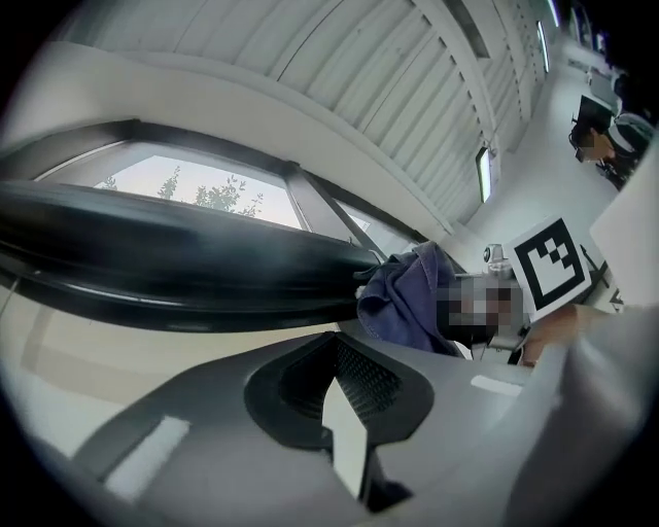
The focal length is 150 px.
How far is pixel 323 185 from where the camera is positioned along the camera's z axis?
0.949m

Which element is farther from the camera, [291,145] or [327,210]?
[291,145]

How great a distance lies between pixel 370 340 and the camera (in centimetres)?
9.2

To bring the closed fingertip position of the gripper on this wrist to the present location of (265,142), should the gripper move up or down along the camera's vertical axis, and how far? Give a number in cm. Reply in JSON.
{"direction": "up", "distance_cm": 66.9}

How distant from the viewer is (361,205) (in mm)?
1177

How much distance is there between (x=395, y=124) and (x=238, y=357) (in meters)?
1.642

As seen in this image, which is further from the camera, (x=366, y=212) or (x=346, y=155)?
(x=366, y=212)

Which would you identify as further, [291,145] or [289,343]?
[291,145]

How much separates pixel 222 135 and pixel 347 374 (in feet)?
3.279

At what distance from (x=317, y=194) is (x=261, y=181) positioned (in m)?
0.456

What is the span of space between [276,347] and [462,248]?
305.9cm

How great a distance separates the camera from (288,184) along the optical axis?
2.294 ft

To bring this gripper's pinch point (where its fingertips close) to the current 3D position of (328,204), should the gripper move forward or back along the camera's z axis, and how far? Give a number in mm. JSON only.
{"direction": "forward", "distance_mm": 310}

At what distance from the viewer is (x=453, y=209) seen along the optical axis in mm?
2256

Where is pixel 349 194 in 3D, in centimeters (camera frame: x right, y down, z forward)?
(12.6, -48.5, 109.4)

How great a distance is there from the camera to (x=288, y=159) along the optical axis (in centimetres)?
77.9

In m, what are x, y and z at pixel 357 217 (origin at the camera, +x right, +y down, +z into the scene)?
(0.202, -0.335, 1.208)

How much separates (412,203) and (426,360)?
168.6 centimetres

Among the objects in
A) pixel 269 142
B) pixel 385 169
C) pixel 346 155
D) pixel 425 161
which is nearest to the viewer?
pixel 269 142

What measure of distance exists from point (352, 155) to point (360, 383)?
44.25 inches

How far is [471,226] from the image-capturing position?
7.928ft

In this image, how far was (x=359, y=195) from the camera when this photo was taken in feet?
3.750

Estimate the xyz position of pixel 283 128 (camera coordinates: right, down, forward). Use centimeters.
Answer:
(-25.5, -69.0, 65.2)

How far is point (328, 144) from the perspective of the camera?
801 millimetres

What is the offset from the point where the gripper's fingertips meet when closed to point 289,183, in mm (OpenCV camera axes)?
(-213, -420, 583)

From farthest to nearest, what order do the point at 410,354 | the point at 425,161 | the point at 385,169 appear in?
1. the point at 425,161
2. the point at 385,169
3. the point at 410,354

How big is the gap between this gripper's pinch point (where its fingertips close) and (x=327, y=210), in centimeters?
34.9
